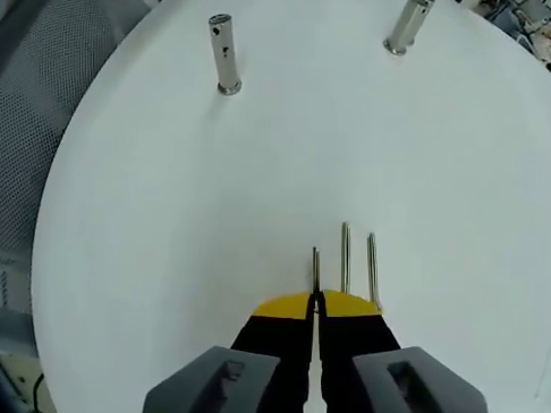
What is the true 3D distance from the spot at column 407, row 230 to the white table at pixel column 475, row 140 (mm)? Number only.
126

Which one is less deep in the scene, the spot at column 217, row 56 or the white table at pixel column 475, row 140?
spot at column 217, row 56

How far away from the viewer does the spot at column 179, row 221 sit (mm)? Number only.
141

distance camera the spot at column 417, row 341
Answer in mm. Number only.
121

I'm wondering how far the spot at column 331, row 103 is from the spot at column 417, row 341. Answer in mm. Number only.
182

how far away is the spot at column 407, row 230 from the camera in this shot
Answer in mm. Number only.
140

